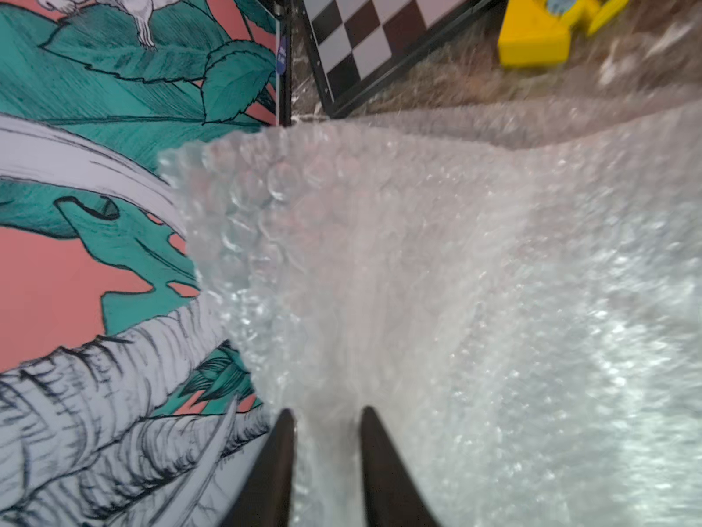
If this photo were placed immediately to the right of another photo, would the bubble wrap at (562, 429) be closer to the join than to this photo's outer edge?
no
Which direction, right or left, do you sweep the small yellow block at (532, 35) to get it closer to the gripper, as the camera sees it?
left
